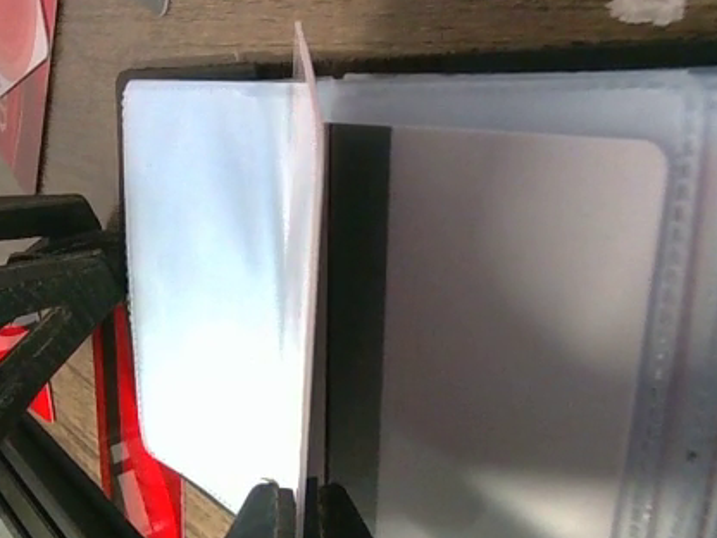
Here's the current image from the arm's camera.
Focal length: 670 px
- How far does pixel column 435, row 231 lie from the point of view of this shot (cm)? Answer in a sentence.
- The distance from the camera to pixel column 435, row 231 comes out to 10.1 centimetres.
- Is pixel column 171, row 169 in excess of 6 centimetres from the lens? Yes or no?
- Yes
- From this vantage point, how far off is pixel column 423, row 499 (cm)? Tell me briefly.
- The depth of pixel column 423, row 499 is 11.2 centimetres.
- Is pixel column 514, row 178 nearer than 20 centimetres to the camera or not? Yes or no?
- Yes
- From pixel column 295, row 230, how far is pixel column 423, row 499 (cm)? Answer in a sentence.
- The 3D distance between pixel column 295, row 230 and pixel column 423, row 499 comes to 5.1 centimetres.
